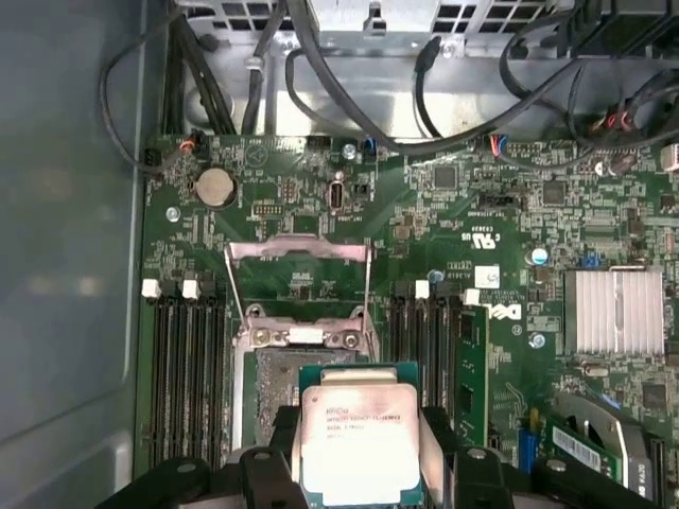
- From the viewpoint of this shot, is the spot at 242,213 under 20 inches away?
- Yep.
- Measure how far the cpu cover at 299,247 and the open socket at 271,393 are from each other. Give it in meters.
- About 0.077 meters.
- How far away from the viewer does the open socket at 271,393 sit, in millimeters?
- About 216 millimeters.
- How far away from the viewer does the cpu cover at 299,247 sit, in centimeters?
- About 22.1 centimeters.
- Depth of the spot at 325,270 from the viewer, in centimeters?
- About 22.4 centimeters.
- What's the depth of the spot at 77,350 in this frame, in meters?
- About 0.178 meters.
